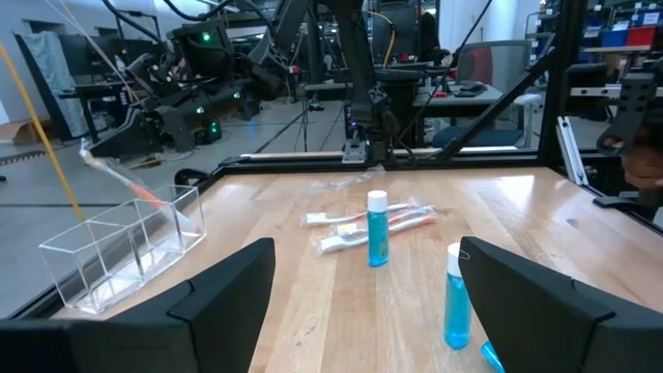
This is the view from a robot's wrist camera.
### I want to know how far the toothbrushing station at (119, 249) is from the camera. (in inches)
It's about 18.4 in away.

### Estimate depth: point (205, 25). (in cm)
Depth: 43.2 cm.

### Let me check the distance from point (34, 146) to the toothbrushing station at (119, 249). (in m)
It comes to 6.328 m.

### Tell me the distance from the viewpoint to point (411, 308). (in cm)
33.5 cm.

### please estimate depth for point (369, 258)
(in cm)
Its depth is about 42.4 cm.

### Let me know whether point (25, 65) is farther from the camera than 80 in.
Yes

